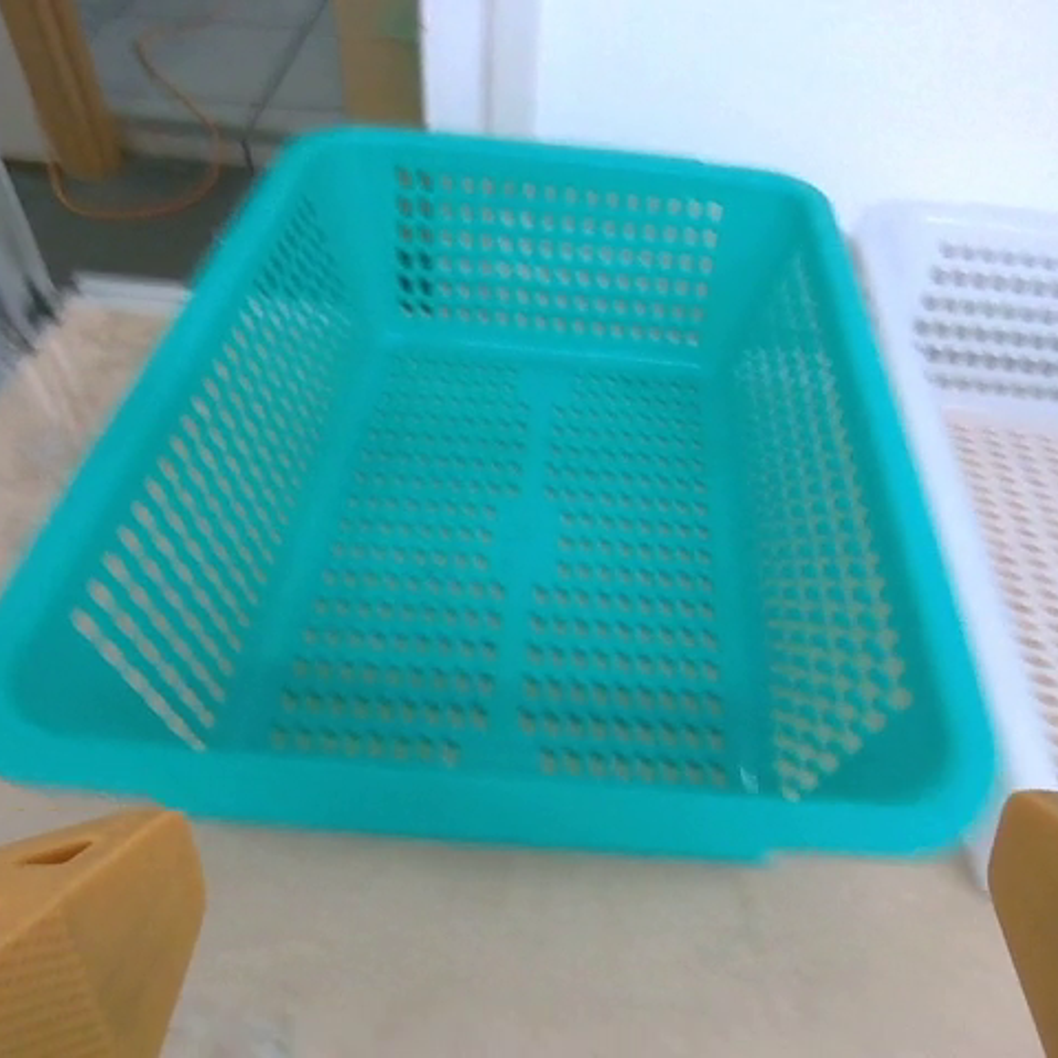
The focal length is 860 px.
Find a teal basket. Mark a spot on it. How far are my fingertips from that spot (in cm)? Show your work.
Where the fingertips would meet: at (587, 837), depth ≈ 9.4 cm
Teal basket: at (497, 516), depth ≈ 39.3 cm
Ahead = object depth - fingertip depth = 39.3 - 9.4 = 29.9 cm
Right of the fingertips ≈ -3.8 cm
Down from the fingertips ≈ -3.7 cm
Total distance = √(ahead² + right² + down²) = √(29.9² + (-3.8)² + (-3.7)²) = 30.4 cm
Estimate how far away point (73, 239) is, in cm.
185.2
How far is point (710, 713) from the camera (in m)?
0.33
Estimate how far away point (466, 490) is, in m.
0.40
